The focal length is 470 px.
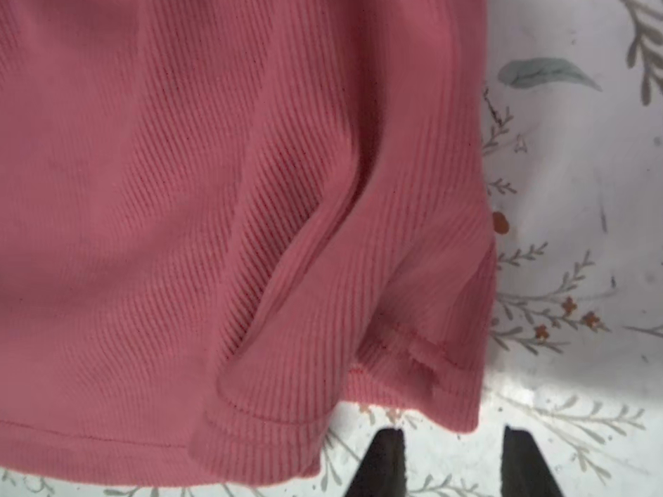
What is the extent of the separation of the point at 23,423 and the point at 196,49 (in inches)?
4.90

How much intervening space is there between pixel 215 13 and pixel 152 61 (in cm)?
2.0

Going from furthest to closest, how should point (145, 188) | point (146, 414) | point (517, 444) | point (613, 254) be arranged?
point (146, 414), point (145, 188), point (613, 254), point (517, 444)

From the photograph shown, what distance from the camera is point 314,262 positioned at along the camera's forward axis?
11.4cm

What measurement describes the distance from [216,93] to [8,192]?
6.6cm

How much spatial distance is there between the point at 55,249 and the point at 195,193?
0.151 feet

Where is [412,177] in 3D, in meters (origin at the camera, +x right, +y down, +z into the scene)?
(0.018, -0.014, 0.099)

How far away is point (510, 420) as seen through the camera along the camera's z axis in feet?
0.417

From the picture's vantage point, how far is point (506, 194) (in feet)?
0.372

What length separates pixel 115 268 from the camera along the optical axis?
5.79 inches

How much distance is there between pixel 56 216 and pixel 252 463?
84 millimetres

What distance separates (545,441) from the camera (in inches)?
4.91

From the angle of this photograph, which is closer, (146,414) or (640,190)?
(640,190)

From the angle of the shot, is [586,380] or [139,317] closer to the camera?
[586,380]

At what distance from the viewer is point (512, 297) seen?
11.9 cm

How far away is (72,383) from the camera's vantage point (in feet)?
0.536

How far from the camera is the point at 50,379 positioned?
165mm

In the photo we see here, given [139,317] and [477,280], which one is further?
[139,317]

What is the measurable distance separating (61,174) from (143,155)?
0.091 ft

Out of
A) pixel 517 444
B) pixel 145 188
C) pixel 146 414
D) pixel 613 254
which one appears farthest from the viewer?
pixel 146 414

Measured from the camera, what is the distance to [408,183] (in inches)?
3.93

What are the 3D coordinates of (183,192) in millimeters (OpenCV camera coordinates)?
(-36, -14, 135)

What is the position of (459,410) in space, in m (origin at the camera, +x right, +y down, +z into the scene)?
(0.035, 0.040, 0.126)
